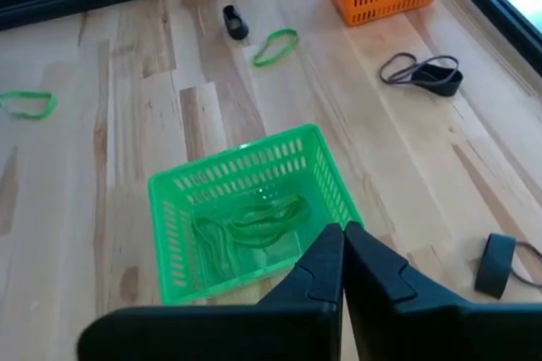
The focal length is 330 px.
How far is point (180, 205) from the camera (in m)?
0.296
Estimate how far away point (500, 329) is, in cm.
3.5
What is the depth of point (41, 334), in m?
0.272
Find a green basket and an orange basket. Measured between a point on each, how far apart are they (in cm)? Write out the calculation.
Green basket: pixel (278, 166), depth ≈ 31.0 cm
Orange basket: pixel (355, 14), depth ≈ 41.2 cm
Difference across the image ≈ 21.6 cm
Depth difference = 41.2 - 31.0 = 10.2 cm
Total distance = √(difference across the image² + depth difference²) = √(21.6² + 10.2²) = 23.9 cm
